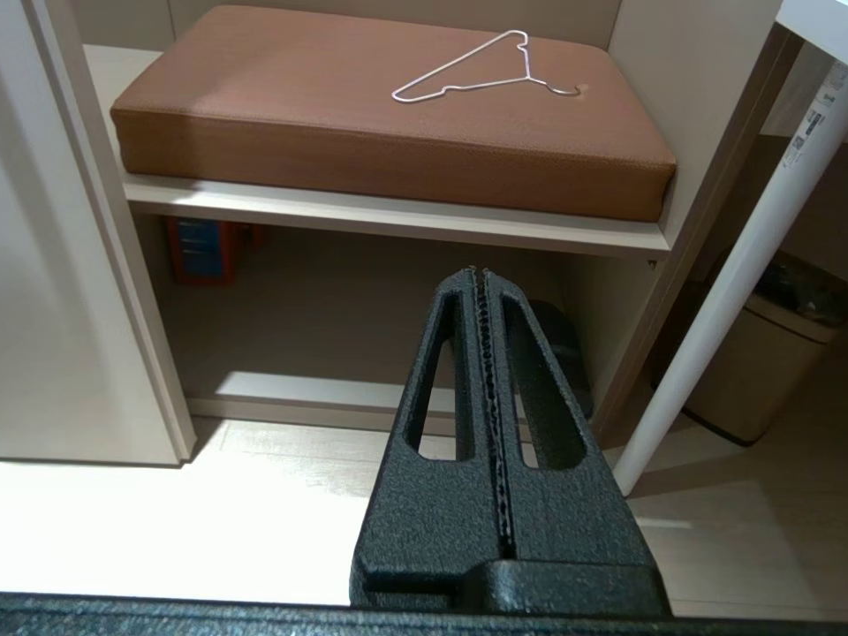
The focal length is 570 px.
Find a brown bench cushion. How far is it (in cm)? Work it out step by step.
Position in the image: (260, 107)
Edges: (131, 84), (658, 134)
Size in the image = sqrt((658 - 131)^2 + (134 - 84)^2) = 529 px
Actual size: about 65.4 cm
Distance = focal length * actual size / size in the image = 570 * 65.4 / 529 = 70.5 cm
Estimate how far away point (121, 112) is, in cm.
65.8
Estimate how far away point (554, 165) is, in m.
0.68
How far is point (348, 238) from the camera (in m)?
1.22
